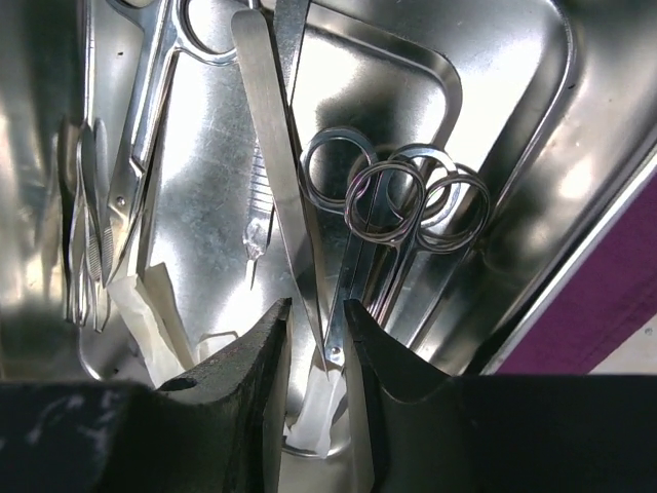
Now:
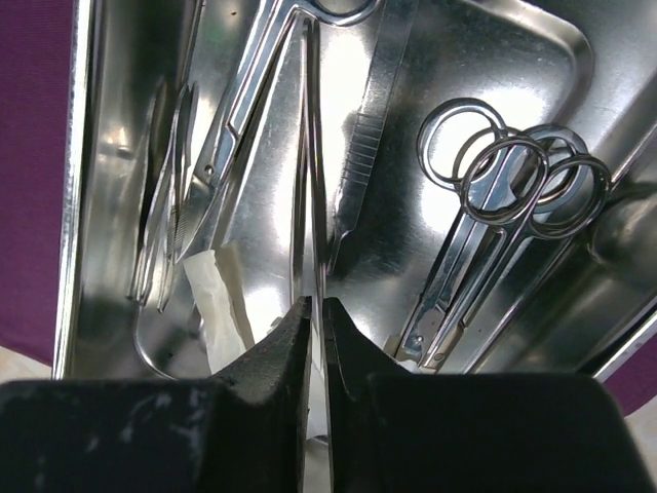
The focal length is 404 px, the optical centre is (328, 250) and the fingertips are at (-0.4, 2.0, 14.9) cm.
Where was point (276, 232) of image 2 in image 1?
[194, 256]
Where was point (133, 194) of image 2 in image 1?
[50, 226]
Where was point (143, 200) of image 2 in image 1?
[62, 231]
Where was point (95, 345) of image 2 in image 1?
[33, 364]
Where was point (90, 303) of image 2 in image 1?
[15, 324]
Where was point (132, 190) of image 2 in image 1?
[48, 222]
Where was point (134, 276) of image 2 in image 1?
[68, 300]
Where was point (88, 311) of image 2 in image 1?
[13, 331]
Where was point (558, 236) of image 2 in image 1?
[452, 248]
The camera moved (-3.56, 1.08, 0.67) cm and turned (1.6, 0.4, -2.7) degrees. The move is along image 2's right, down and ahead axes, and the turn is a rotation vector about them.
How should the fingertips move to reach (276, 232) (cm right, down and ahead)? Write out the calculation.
Match in image 1: (194, 256)
Lens distortion: small
Without the rotation = (194, 256) rotated by (-1.6, -0.4, 2.7) degrees = (190, 261)
Disparity in x = 190 − 276 = -86 px
Pixels from centre = 190 − 328 = -138 px
Depth = (focal length × move right − pixels from centre × move ahead) / disparity = (404 × (-3.56) − (-138) × 0.67) / (-86) = (-1438.24 − (-92.46)) / (-86) = -1345.78 / (-86) = 15.6 cm
Right of the camera = (x − centre x) × depth / focal length = (276 − 328) × 15.6 / 404 = -2.0 cm
Down from the camera = (y − centre y) × depth / focal length = (232 − 250) × 15.6 / 404 = -0.7 cm
From the fingertips = (right, down, depth) − fingertips = (-2.0, -0.7, 15.6) − (-0.4, 2.0, 14.9) = (-1.6, -2.7, 0.7) cm
Between the fingers? no
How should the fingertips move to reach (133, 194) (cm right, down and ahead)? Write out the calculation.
Match in image 1: (50, 226)
Lens distortion: small
Without the rotation = (50, 226) rotated by (-1.6, -0.4, 2.7) degrees = (47, 224)
Disparity in x = 47 − 133 = -86 px
Pixels from centre = 47 − 328 = -281 px
Depth = (focal length × move right − pixels from centre × move ahead) / disparity = (404 × (-3.56) − (-281) × 0.67) / (-86) = (-1438.24 − (-188.27)) / (-86) = -1249.97 / (-86) = 14.5 cm
Right of the camera = (x − centre x) × depth / focal length = (133 − 328) × 14.5 / 404 = -7.0 cm
Down from the camera = (y − centre y) × depth / focal length = (194 − 250) × 14.5 / 404 = -2.0 cm
From the fingertips = (right, down, depth) − fingertips = (-7.0, -2.0, 14.5) − (-0.4, 2.0, 14.9) = (-6.6, -4.0, -0.4) cm
Between the fingers? no
